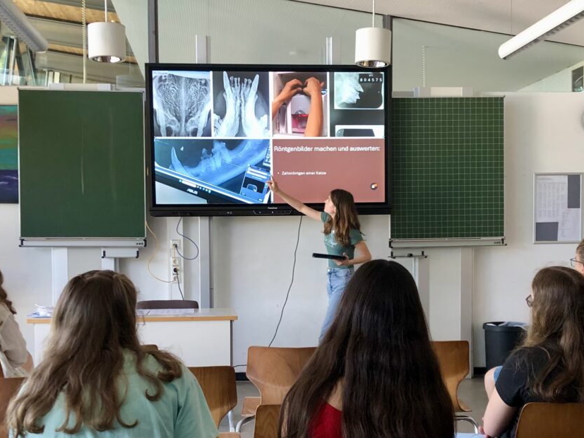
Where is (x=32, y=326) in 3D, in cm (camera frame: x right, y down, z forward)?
(-214, 89, 486)

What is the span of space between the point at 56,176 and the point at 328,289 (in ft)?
7.56

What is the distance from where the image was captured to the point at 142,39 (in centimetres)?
503

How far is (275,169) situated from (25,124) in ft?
6.53

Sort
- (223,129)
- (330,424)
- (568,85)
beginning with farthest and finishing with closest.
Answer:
1. (568,85)
2. (223,129)
3. (330,424)

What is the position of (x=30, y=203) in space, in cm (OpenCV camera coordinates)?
(-205, -12, 462)

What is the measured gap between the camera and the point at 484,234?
5.10 metres

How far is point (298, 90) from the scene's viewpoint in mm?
4744

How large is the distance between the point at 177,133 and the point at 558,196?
3.40 meters

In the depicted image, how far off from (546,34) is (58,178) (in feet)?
12.7

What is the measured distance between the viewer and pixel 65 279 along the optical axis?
4834mm

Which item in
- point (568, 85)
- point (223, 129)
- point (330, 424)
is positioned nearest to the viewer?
point (330, 424)

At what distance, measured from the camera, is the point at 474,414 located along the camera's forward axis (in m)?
4.30

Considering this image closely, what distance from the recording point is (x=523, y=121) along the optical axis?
5309 mm

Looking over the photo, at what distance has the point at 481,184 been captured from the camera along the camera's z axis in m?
5.06

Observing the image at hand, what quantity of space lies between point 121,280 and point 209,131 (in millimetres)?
3244

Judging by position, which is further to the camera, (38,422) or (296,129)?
(296,129)

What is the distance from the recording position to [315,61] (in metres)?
5.12

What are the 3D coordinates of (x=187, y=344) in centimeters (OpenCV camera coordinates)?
(-63, 75, 355)

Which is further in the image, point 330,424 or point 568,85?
point 568,85

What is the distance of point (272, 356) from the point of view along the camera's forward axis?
2675 millimetres

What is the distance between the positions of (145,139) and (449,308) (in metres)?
2.98

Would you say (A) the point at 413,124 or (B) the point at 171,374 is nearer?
(B) the point at 171,374
